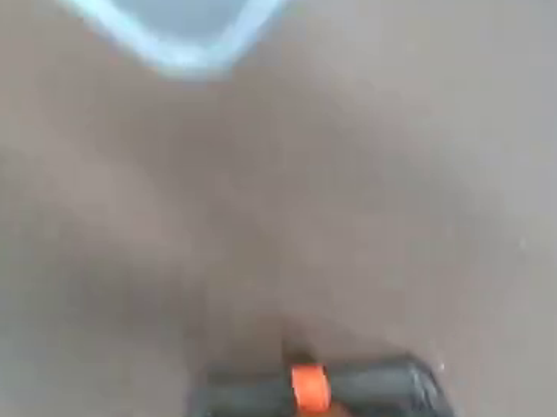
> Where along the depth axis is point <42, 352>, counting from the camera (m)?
0.297m.
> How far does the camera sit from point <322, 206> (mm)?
270mm.
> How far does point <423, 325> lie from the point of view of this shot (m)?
0.299m.
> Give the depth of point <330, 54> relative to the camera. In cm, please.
24.3cm.
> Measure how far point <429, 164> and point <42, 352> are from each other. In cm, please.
21.1cm.
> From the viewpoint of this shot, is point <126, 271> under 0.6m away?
Yep.
